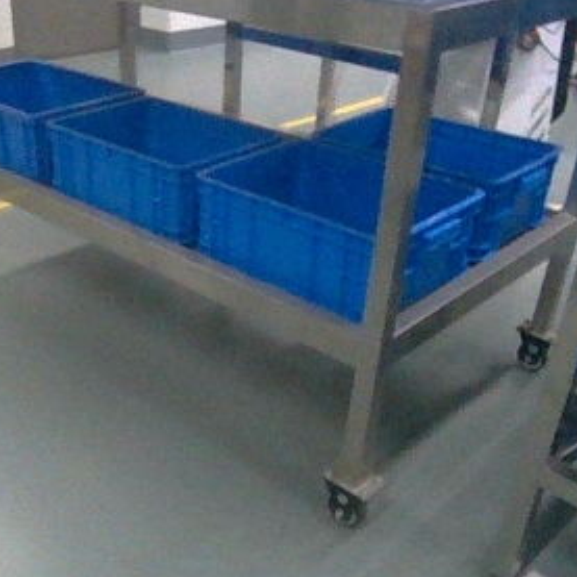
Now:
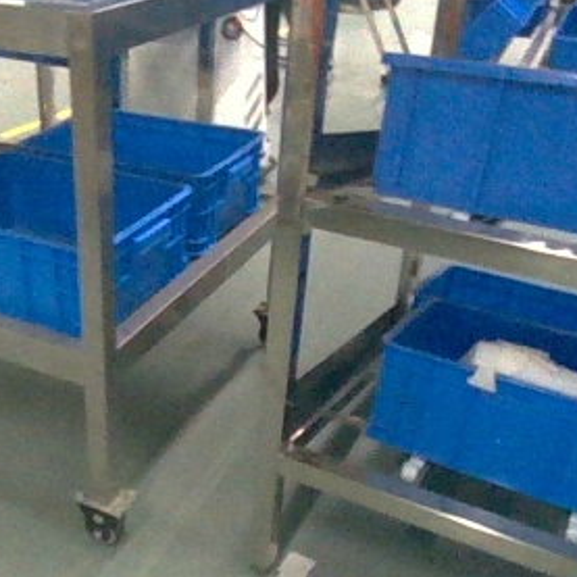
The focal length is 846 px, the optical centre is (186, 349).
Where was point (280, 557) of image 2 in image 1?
[521, 573]
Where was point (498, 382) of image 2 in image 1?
out of view
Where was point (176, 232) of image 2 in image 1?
[462, 234]
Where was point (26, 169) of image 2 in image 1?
[314, 159]
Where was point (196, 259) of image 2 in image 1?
[475, 264]
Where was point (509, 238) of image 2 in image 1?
out of view
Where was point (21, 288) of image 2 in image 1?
[307, 268]
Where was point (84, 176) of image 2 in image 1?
[395, 166]
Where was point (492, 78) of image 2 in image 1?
out of view
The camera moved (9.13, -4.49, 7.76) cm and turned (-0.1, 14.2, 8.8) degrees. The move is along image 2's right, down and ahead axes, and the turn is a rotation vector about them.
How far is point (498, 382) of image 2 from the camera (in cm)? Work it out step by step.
Match in image 1: out of view, so can't triangulate
Estimated depth ≈ 119.3 cm
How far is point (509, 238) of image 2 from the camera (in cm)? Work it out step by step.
Match in image 1: out of view, so can't triangulate
Estimated depth ≈ 98.2 cm
